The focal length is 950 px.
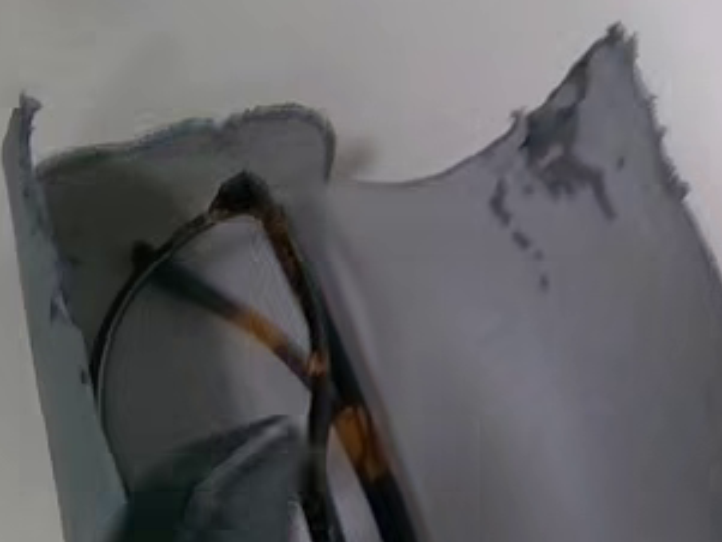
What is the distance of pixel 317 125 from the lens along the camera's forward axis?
21.2 centimetres

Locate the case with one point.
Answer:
[555,521]

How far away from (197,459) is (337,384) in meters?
0.099

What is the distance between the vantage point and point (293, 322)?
191mm

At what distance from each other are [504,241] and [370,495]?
0.063m

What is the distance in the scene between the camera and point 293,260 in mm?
197

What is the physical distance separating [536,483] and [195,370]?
6.9cm

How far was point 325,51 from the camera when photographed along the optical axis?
8.71 inches

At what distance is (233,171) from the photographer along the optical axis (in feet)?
0.672

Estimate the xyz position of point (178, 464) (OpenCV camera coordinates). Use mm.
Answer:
(-16, 18, 86)

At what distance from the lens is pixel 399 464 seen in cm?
17.9

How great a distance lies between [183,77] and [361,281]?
0.196 feet

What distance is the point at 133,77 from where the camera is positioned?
0.212m

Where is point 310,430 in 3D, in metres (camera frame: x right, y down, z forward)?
(-0.009, 0.030, 0.180)

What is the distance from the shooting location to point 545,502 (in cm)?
17.8
